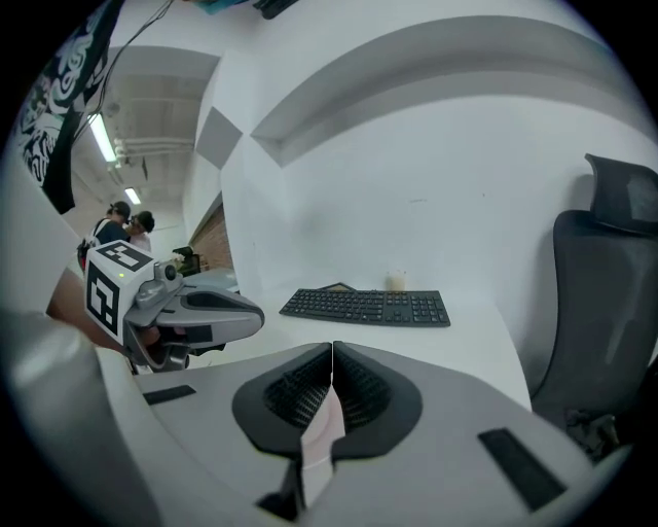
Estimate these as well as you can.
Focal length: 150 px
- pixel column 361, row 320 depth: 0.356 m.
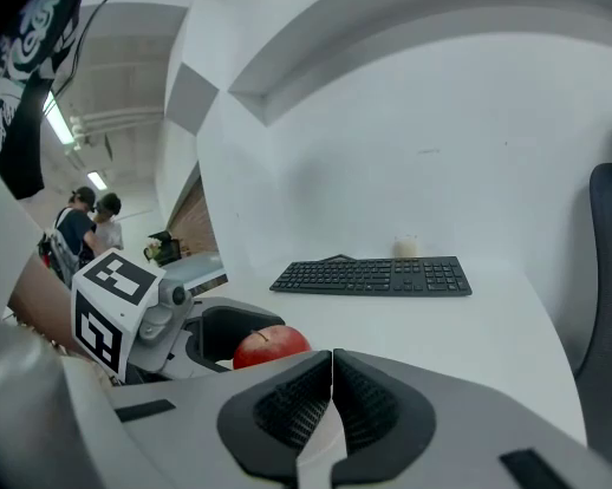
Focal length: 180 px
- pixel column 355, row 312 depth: 0.300 m.
